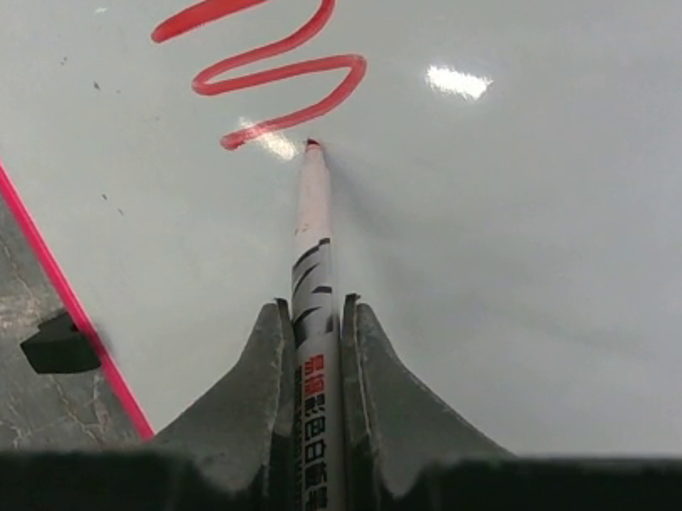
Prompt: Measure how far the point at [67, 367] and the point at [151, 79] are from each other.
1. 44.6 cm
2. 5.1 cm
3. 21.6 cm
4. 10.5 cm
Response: 4

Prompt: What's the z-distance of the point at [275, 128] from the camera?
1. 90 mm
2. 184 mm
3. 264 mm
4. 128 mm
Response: 2

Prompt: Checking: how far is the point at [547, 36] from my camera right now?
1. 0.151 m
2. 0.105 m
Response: 1

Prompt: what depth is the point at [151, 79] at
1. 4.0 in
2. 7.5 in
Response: 2

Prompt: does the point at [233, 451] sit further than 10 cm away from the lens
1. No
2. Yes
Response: 1

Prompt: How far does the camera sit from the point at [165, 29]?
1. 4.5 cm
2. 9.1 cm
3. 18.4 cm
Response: 3

